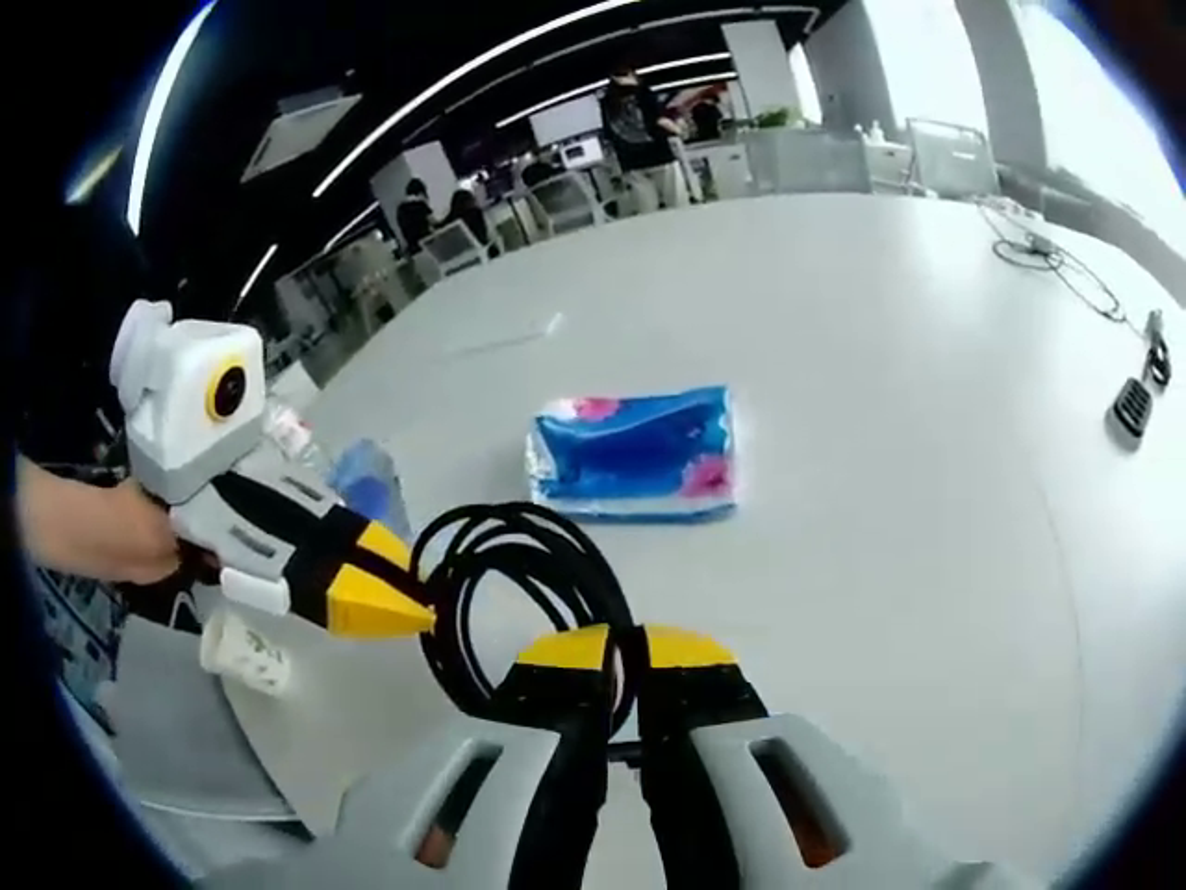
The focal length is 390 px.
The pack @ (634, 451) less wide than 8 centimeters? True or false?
false
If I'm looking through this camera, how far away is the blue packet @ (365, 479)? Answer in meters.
0.349 meters
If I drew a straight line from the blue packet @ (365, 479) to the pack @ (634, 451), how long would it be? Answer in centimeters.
29.4 centimeters
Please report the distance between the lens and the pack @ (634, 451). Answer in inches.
9.8 inches
